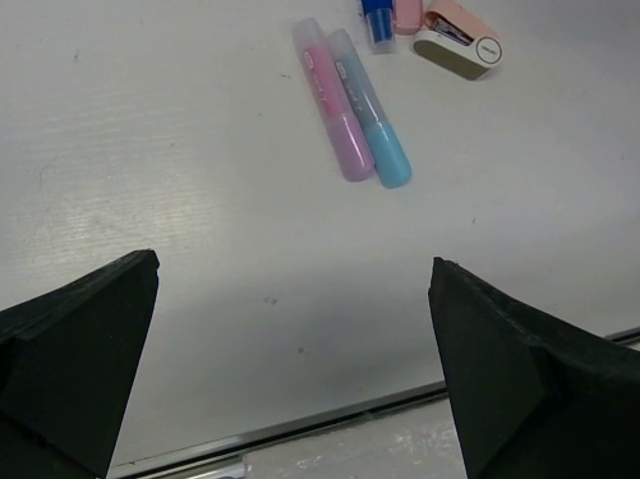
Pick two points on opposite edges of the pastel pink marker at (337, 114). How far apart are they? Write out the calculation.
Physical size ≈ 12.2 cm
Edge pixels: (301, 20), (362, 179)
Apparent size = √((362 - 301)² + (179 - 20)²) = 170 px
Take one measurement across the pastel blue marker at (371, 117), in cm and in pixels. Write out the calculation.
Physical size ≈ 11.8 cm
Edge pixels: (335, 33), (400, 185)
Apparent size = √((400 - 335)² + (185 - 33)²) = 165 px
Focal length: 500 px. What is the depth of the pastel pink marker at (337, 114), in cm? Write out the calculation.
Depth = focal length · physical size / apparent size = 500 · 12.2 / 170 = 35.9 cm
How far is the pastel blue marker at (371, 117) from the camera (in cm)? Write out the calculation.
Depth = focal length · physical size / apparent size = 500 · 11.8 / 165 = 35.8 cm
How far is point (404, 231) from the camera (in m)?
0.37
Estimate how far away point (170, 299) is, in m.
0.33
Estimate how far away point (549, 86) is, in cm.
40.1
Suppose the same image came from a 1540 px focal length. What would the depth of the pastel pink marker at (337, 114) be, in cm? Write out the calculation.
Depth = focal length · physical size / apparent size = 1540 · 12.2 / 170 = 110.5 cm
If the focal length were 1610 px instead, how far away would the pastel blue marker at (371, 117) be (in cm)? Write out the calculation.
Depth = focal length · physical size / apparent size = 1610 · 11.8 / 165 = 115.1 cm
